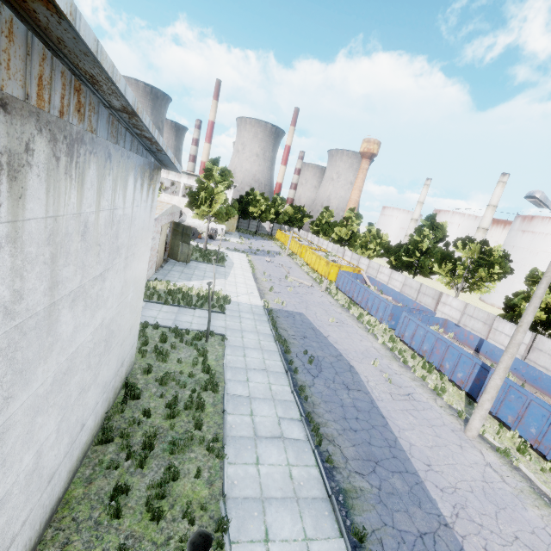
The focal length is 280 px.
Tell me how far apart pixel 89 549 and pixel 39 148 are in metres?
7.64

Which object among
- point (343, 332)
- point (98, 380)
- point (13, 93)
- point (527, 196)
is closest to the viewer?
point (13, 93)

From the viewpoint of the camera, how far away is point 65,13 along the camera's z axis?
8.14ft

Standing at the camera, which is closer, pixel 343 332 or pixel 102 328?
pixel 102 328

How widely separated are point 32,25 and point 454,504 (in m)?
14.2

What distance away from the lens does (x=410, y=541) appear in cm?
741

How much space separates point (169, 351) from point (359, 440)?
29.5 feet

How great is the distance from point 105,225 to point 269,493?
8.17 m

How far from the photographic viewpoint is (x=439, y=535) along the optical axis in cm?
773

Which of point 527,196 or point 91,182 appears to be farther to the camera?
point 527,196

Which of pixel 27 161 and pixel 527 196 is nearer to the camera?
pixel 27 161

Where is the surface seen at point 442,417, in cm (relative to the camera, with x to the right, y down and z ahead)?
(800, 684, 1323)

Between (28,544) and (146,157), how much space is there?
345 inches

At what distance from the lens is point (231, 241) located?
5006 centimetres

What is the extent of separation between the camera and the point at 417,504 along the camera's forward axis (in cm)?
852

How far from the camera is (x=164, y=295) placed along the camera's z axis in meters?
19.2

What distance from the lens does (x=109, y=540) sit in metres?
5.91

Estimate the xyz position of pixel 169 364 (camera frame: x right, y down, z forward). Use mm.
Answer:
(-4661, 3907, 12078)

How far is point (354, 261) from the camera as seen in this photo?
4553 cm

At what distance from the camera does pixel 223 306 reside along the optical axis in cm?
1900

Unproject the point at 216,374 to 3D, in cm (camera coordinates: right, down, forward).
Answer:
(-262, 438, 1225)

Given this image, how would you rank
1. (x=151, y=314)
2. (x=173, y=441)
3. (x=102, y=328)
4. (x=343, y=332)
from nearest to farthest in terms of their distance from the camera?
(x=102, y=328)
(x=173, y=441)
(x=151, y=314)
(x=343, y=332)

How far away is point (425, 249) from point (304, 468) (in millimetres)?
32820
